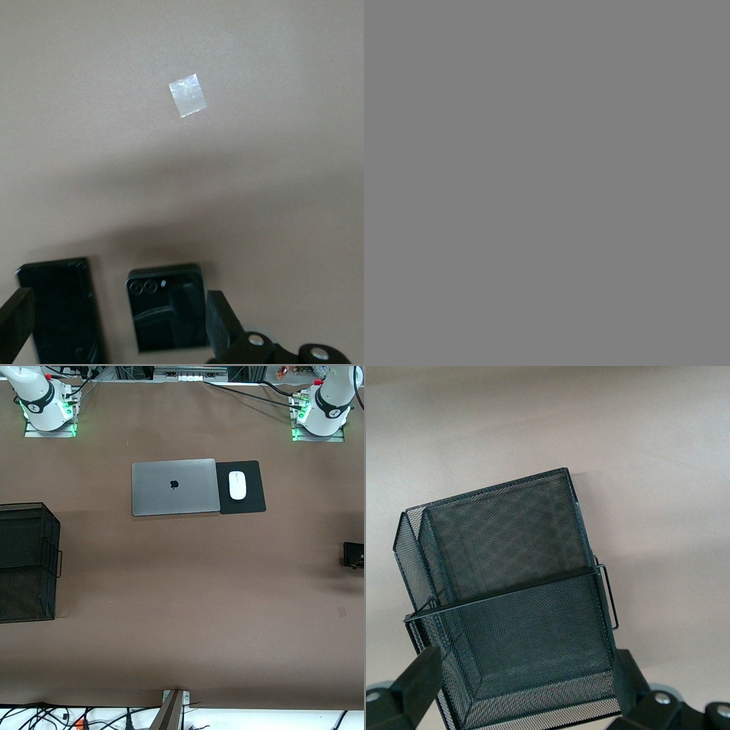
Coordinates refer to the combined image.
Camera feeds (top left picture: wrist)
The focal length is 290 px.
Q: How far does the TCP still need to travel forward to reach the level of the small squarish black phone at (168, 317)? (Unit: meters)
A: about 0.108 metres
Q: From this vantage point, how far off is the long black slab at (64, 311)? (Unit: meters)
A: about 0.288 metres
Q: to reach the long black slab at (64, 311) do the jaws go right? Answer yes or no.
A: no
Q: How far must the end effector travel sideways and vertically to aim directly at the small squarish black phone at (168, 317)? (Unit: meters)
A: right: 0.038 metres; down: 0.073 metres
